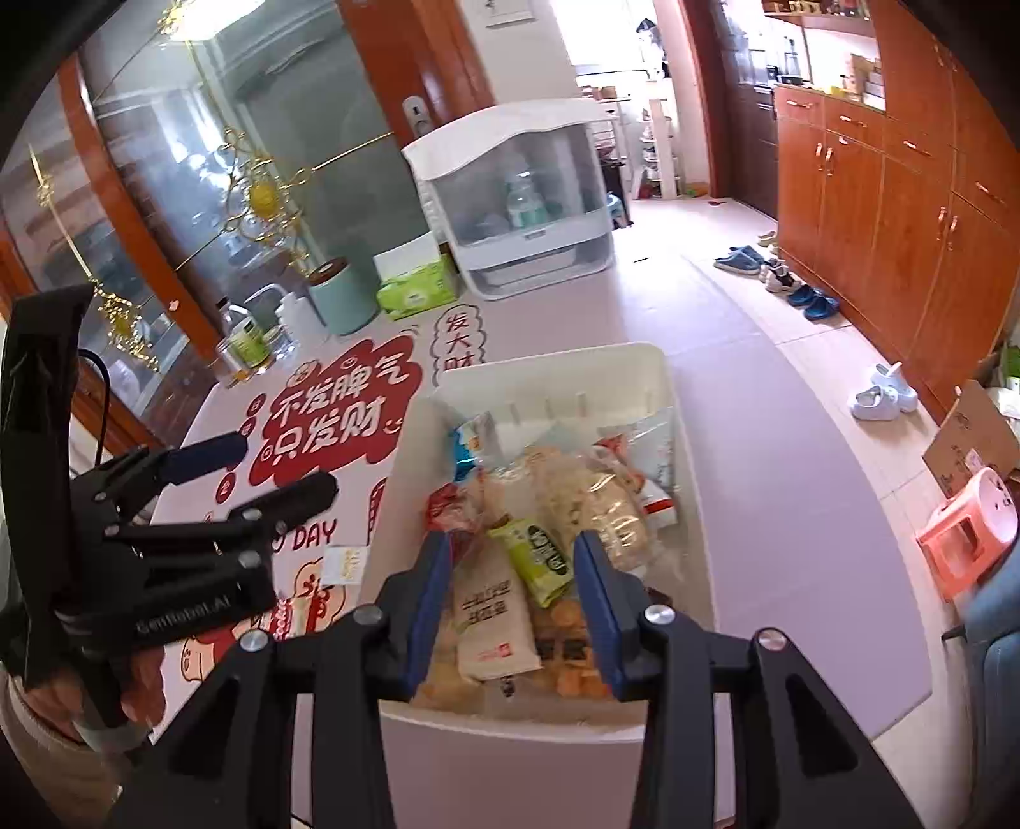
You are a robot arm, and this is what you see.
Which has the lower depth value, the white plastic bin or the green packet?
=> green packet
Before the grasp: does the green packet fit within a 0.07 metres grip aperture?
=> yes
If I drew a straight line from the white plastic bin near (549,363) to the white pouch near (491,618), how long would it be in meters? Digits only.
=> 0.231
